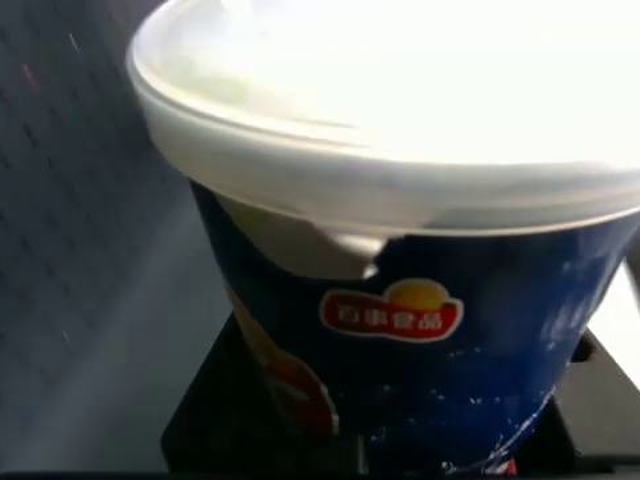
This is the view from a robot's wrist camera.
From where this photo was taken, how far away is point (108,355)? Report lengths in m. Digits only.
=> 0.335
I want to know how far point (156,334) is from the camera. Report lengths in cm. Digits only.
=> 34.2
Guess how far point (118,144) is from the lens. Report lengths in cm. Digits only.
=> 39.4
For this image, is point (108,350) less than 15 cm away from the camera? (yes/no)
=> no
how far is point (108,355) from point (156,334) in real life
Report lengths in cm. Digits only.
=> 3.6
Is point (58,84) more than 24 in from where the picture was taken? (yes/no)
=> no
